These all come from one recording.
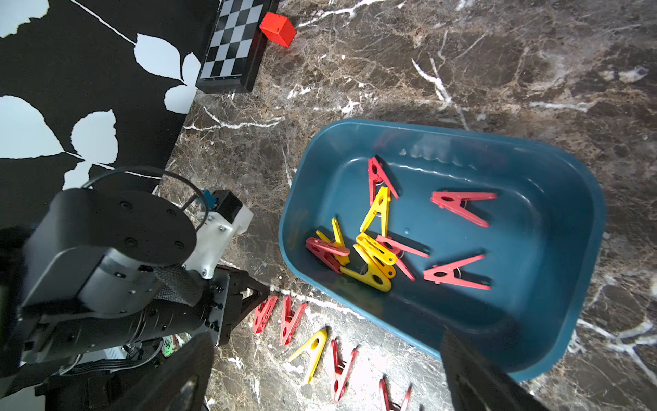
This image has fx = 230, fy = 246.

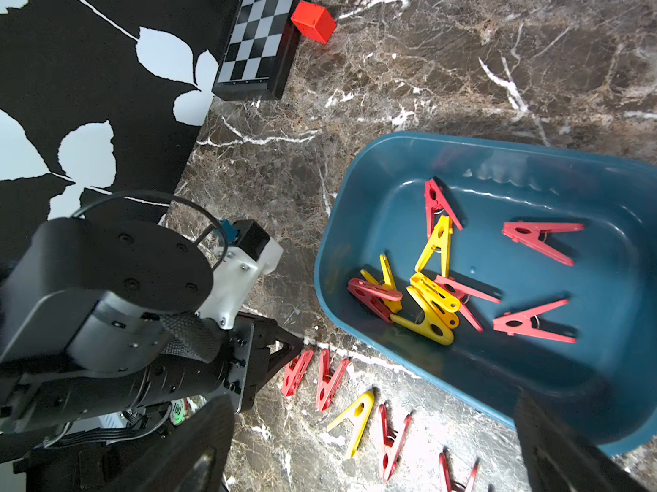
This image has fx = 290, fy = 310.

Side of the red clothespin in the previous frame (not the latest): right.
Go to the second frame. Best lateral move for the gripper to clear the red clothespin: left.
